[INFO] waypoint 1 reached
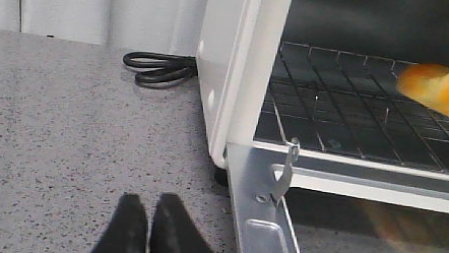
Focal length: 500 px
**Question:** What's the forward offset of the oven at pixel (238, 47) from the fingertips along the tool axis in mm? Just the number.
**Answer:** 206

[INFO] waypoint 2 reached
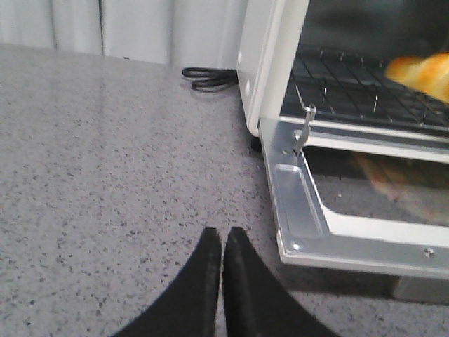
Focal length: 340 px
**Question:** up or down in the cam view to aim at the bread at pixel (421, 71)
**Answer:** up

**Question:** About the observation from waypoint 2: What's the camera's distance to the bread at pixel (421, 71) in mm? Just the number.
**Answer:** 313

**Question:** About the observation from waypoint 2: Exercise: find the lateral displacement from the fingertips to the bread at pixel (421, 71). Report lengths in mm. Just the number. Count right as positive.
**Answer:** 179

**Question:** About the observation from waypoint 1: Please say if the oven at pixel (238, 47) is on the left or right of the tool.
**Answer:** right

